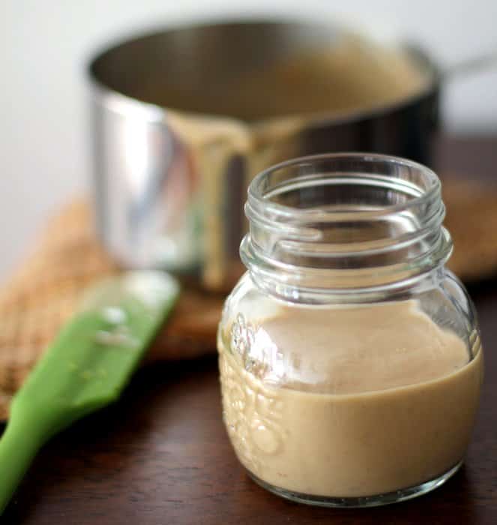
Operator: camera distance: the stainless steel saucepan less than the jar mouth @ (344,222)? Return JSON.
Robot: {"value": false}
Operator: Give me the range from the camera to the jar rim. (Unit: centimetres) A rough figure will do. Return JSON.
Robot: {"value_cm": 46}
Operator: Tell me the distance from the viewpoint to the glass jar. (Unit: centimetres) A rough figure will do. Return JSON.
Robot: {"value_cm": 43}
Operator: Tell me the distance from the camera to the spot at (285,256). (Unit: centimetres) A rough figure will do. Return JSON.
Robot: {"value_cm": 44}
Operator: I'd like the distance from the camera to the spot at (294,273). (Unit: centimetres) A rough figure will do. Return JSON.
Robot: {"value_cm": 44}
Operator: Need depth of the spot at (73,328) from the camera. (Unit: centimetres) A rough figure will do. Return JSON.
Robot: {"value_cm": 53}
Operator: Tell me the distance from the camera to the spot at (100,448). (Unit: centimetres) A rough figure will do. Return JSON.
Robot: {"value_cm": 48}
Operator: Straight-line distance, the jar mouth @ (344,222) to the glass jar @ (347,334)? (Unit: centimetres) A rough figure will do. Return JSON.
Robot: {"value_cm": 5}
